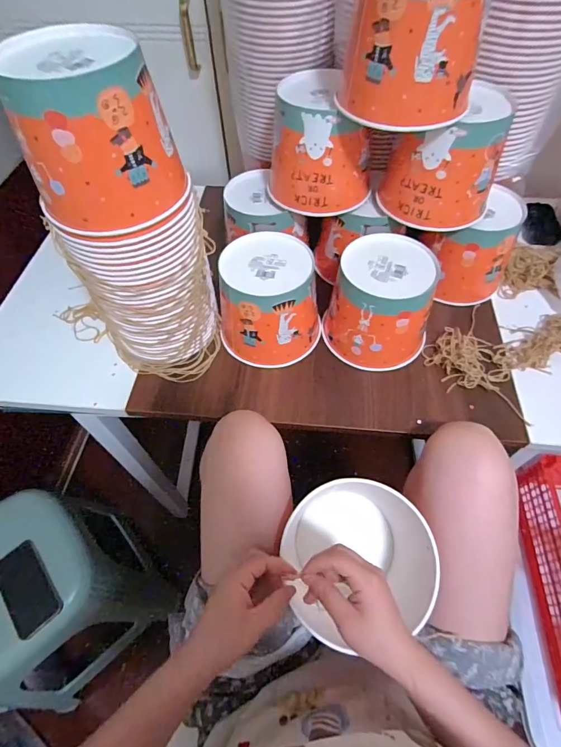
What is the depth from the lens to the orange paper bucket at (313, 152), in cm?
57.3
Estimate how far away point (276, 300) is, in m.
0.517
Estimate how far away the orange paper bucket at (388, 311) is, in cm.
57.7
